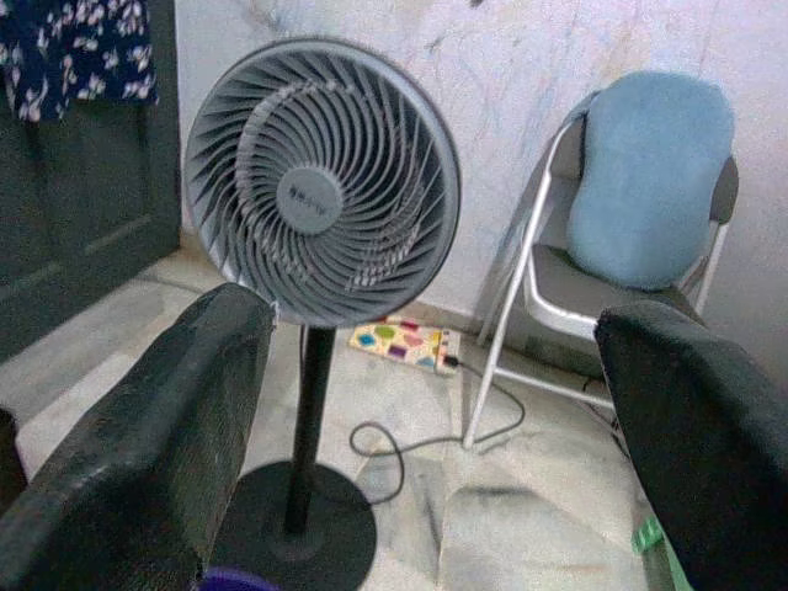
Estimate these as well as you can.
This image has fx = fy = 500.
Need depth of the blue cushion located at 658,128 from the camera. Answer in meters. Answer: About 0.984 m.
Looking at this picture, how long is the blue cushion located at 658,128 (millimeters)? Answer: Around 437 mm long.
